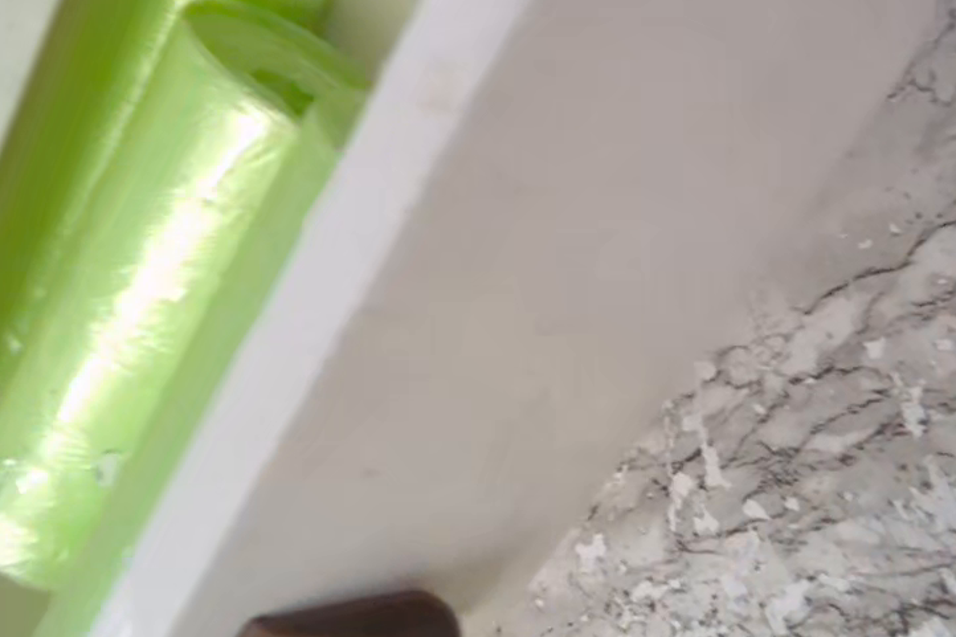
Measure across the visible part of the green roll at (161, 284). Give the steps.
Actual size ≈ 13.1 cm
Edges: (21, 580), (286, 23)
Size in the image = √((286 - 21)² + (580 - 23)²) = 617 px
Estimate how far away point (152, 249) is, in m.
0.172
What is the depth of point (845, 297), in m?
0.291
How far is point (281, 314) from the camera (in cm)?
10.2
